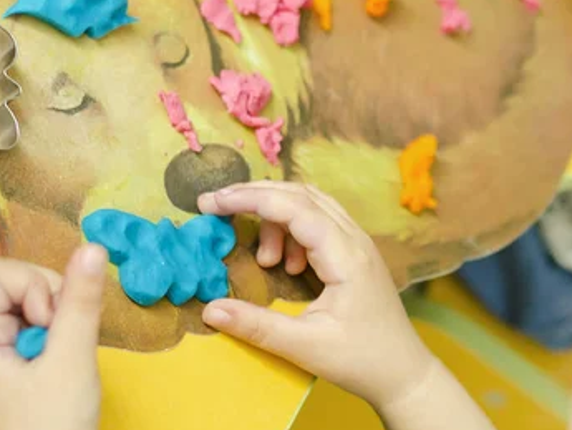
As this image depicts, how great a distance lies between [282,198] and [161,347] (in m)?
0.11

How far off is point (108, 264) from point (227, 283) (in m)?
0.08

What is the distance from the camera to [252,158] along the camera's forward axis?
2.02 ft

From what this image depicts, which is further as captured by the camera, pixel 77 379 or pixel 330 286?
pixel 330 286

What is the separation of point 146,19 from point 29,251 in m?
0.17

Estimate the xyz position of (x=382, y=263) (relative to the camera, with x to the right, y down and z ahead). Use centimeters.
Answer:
(6, 3, 61)

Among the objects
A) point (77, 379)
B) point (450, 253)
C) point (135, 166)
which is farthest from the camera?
point (450, 253)

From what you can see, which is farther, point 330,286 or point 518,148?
point 518,148

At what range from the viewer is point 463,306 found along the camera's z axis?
1137mm

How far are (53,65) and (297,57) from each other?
179 millimetres

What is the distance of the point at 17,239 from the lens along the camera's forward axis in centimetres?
51

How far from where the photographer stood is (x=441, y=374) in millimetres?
622

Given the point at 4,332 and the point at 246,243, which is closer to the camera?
the point at 4,332

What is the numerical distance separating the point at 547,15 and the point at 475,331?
45 centimetres

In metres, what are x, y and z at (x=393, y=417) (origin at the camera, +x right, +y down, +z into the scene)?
(0.07, 0.13, 0.61)

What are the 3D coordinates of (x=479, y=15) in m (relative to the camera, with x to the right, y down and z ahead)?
(0.15, -0.15, 0.75)

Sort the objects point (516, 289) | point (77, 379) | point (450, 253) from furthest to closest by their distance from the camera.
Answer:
1. point (516, 289)
2. point (450, 253)
3. point (77, 379)

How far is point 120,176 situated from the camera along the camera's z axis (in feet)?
1.82

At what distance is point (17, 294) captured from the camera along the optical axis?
1.58 ft

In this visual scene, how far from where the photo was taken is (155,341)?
1.76 ft

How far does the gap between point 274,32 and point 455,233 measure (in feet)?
0.61

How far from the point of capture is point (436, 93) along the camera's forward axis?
0.71 meters

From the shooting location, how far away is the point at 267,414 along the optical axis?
1.83 ft
